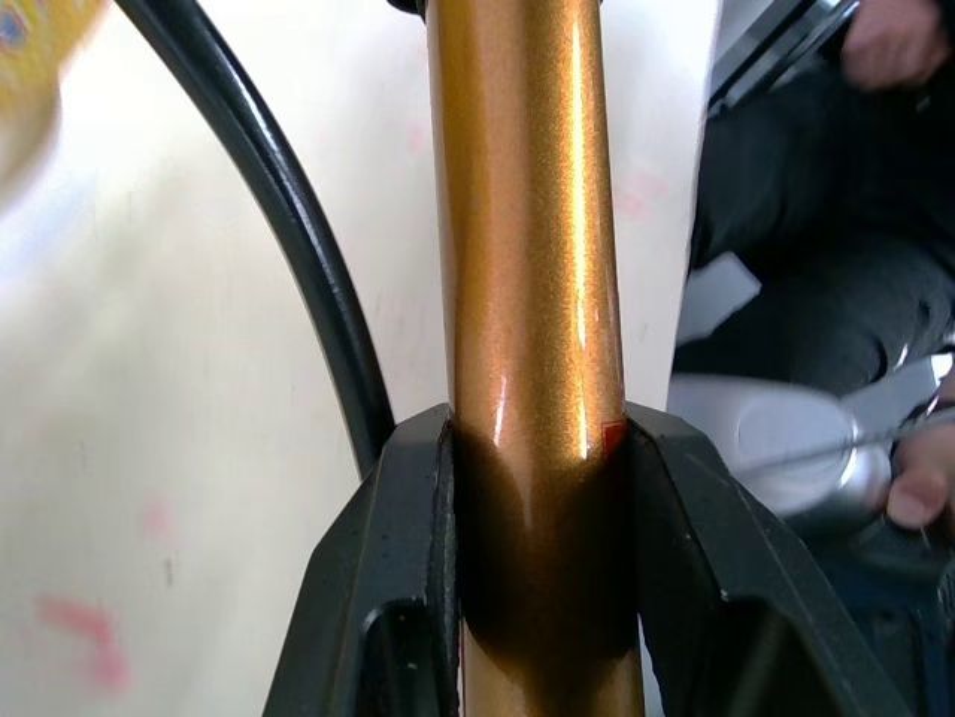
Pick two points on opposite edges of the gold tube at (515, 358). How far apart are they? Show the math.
Real size ≈ 2.6 cm
Edge pixels: (448, 362), (620, 353)
Apparent size = √((620 - 448)² + (362 - 353)²) = 172 px
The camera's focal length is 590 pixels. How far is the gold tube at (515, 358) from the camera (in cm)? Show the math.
Distance from the camera = focal length × real size / apparent size = 590 × 2.6 / 172 = 8.9 cm
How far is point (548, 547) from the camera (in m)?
0.08
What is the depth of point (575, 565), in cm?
7.6
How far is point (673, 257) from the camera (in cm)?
24.0
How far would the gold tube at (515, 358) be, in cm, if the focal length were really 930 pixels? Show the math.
Distance from the camera = focal length × real size / apparent size = 930 × 2.6 / 172 = 14.1 cm
